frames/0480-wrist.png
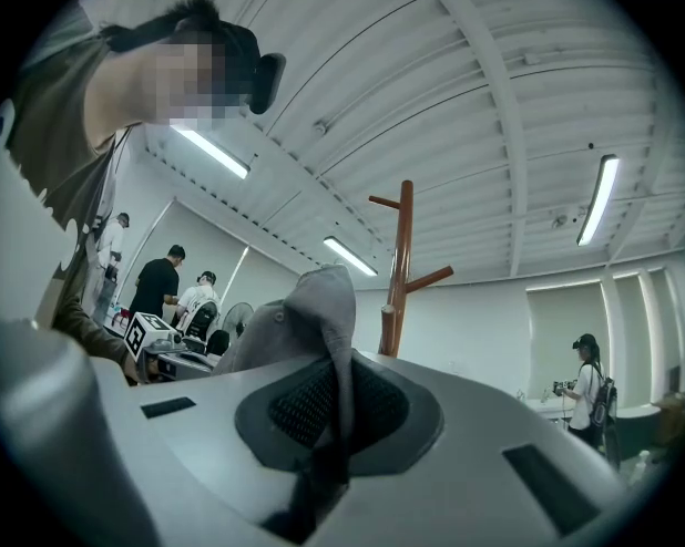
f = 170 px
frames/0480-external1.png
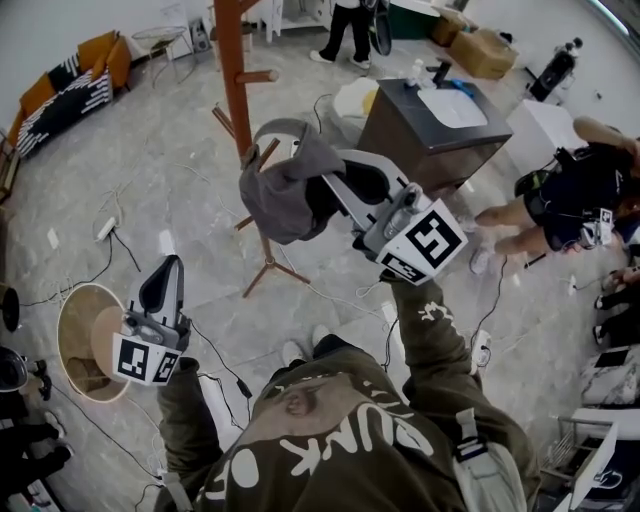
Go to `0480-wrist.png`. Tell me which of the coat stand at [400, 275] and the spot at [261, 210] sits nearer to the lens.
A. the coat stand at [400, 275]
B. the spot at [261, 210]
A. the coat stand at [400, 275]

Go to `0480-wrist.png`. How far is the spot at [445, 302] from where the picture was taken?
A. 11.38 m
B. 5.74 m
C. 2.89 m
C. 2.89 m

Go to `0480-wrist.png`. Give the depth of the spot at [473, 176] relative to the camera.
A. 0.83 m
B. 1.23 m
B. 1.23 m

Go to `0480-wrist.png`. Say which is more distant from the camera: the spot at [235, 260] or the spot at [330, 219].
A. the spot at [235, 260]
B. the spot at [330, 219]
A. the spot at [235, 260]

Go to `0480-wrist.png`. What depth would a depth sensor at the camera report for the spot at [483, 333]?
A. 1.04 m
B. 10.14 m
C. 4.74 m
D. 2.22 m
D. 2.22 m

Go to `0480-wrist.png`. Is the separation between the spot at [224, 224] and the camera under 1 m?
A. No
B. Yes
A. No

